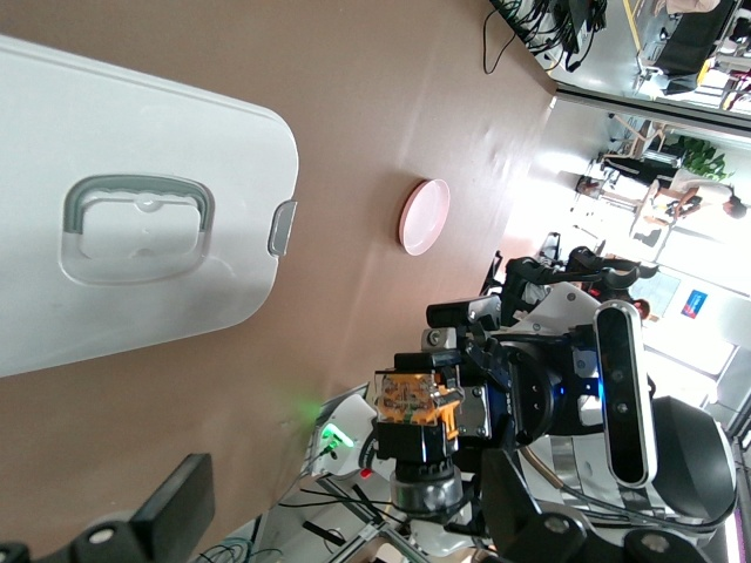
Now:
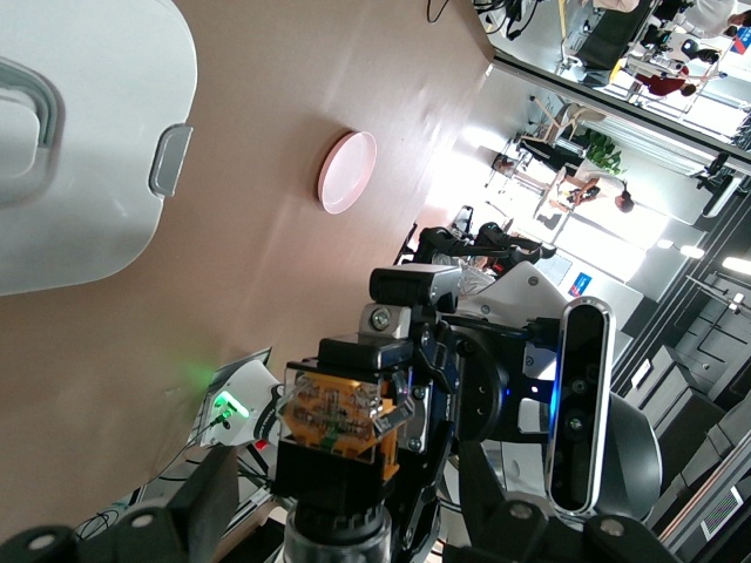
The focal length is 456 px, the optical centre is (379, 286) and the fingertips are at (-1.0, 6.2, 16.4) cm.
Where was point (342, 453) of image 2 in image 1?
[416, 423]
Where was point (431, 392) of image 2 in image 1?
[487, 390]
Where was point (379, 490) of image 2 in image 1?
[445, 447]
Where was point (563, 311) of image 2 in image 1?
[593, 316]
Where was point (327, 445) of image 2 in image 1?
[407, 419]
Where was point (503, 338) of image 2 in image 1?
[551, 346]
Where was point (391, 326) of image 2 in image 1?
[442, 341]
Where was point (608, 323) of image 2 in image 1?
[630, 319]
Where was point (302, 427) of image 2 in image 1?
[390, 411]
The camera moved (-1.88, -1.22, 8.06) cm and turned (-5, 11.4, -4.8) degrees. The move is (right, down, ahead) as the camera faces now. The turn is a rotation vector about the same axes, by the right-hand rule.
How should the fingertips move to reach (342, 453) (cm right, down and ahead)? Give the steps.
Same point in image 1: (416, 423)
Lens distortion: small
With the camera's turn undone = (416, 423) rotated by (5, -11.4, 4.8) degrees = (315, 380)
Shift in y = 380 - 453 = -73 px
Pixels from centre = 380 - 286 = 94 px
Depth = (focal length * move down - pixels from centre * move ahead) / shift = (456 * (-1.22) - 94 * 8.06) / (-73) = (-556.32 - 757.64) / (-73) = -1313.96 / (-73) = 18.0 cm
Right of the camera = (x - centre x) * depth / focal length = (342 - 379) * 18.0 / 456 = -1.5 cm
Down from the camera = (y - centre y) * depth / focal length = (453 - 286) * 18.0 / 456 = 6.6 cm
From the fingertips = (right, down, depth) - fingertips = (-1.5, 6.6, 18.0) - (-1.0, 6.2, 16.4) = (-0.5, 0.4, 1.6) cm
Would the fingertips close on that exact spot? maybe
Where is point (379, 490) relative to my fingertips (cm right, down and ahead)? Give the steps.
Same point in image 1: (445, 447)
Lens distortion: small
With the camera's turn undone = (445, 447) rotated by (5, -11.4, 4.8) degrees = (342, 404)
Shift in y = 404 - 490 = -86 px
Pixels from centre = 404 - 286 = 118 px
Depth = (focal length * move down - pixels from centre * move ahead) / shift = (456 * (-1.22) - 118 * 8.06) / (-86) = (-556.32 - 951.08) / (-86) = -1507.4 / (-86) = 17.5 cm
Right of the camera = (x - centre x) * depth / focal length = (379 - 379) * 17.5 / 456 = 0.0 cm
Down from the camera = (y - centre y) * depth / focal length = (490 - 286) * 17.5 / 456 = 7.8 cm
From the fingertips = (right, down, depth) - fingertips = (0.0, 7.8, 17.5) - (-1.0, 6.2, 16.4) = (1.0, 1.6, 1.1) cm
Would the fingertips close on that exact spot? no
